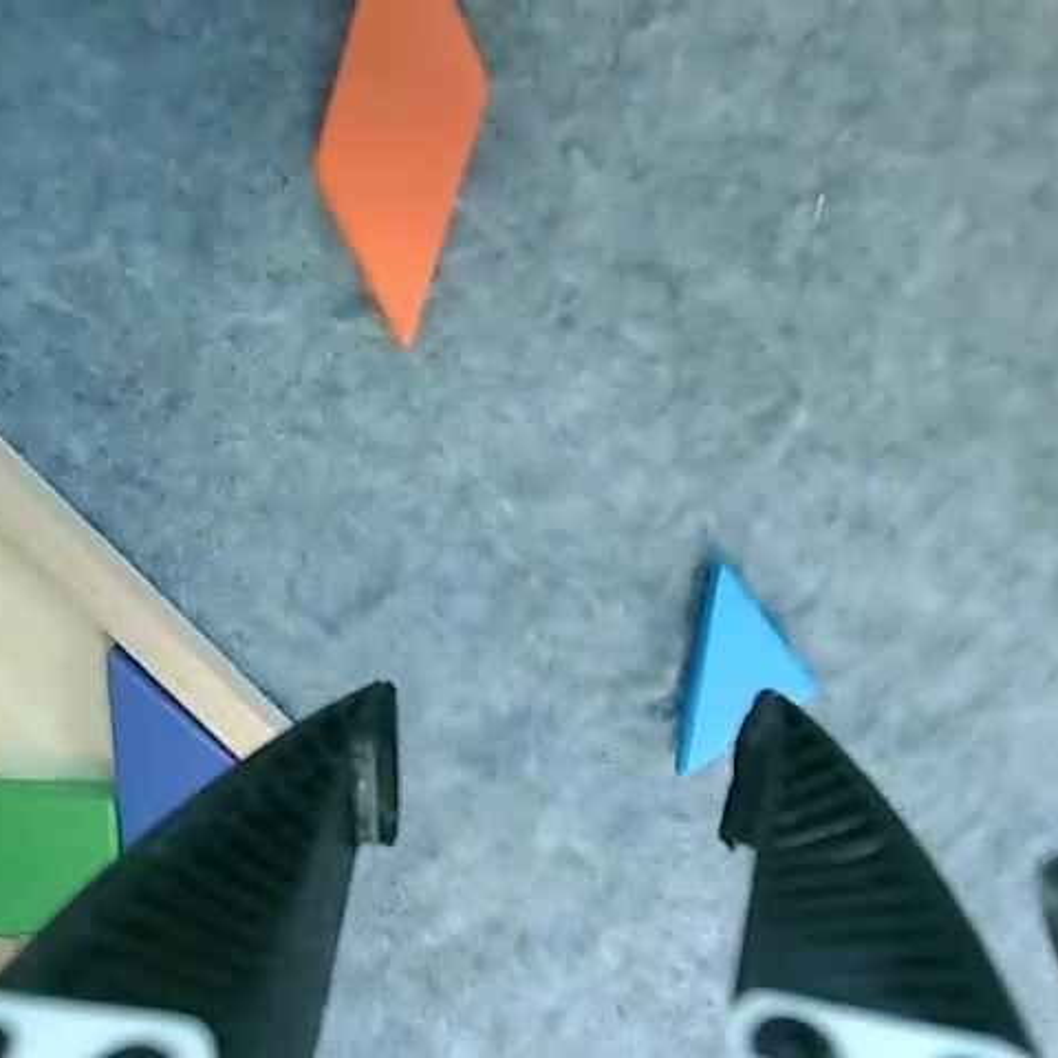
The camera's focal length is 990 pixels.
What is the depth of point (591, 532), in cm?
20.4
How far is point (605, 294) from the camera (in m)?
0.191
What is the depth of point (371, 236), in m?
0.179
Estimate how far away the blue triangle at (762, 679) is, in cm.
20.4
